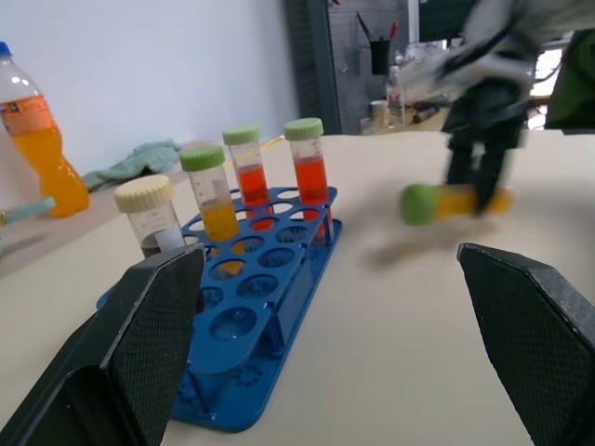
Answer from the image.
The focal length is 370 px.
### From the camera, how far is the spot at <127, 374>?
Approximately 2.4 inches.

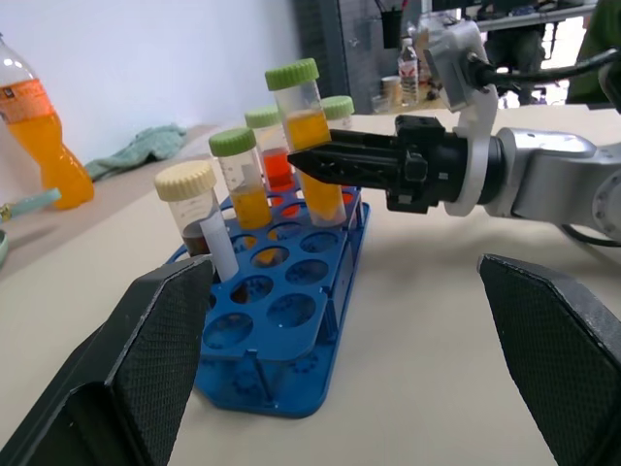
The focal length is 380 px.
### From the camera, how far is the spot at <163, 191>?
Approximately 8.5 inches.

